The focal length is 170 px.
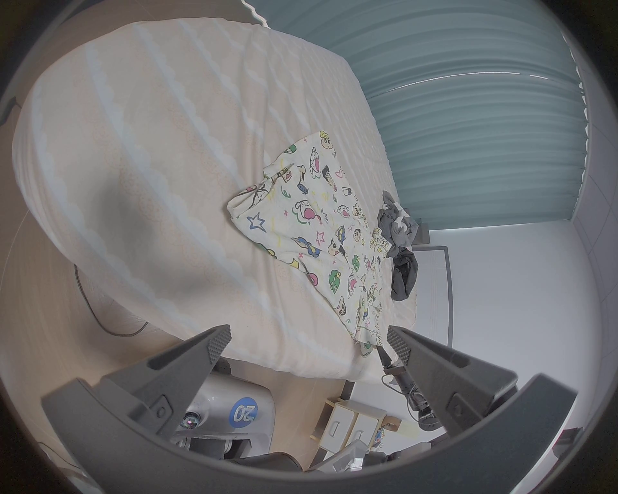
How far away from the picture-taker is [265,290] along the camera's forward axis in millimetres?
199

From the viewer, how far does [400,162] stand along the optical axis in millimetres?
1362

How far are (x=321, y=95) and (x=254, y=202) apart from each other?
0.444 meters

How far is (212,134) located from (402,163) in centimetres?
170.7

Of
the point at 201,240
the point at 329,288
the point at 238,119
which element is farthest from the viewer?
the point at 329,288

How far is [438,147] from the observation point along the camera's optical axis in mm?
1082

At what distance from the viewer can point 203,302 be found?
0.146 meters

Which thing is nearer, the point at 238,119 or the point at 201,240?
the point at 201,240

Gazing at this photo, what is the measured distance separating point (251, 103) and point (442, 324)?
1812mm

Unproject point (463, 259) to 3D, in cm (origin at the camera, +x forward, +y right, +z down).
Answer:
(137.1, 163.1, 13.1)

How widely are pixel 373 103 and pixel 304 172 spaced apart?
140.2 centimetres

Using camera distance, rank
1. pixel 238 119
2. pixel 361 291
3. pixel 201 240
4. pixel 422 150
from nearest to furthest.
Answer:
pixel 201 240
pixel 238 119
pixel 361 291
pixel 422 150

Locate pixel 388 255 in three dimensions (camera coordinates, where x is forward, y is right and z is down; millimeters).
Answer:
(679, 346, 37)

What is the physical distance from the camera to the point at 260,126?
0.657 feet

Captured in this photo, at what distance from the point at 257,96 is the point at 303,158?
126mm

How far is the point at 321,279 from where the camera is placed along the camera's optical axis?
10.70 inches

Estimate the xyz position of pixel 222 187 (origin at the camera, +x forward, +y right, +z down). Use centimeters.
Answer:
(16.0, -9.2, -6.4)

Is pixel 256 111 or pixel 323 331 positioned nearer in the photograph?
pixel 256 111

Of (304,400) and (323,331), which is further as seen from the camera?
(304,400)

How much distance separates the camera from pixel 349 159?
0.467 metres

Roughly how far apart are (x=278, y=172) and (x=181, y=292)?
0.185 m

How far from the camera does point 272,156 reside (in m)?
0.223

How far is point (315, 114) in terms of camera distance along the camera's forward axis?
329 mm
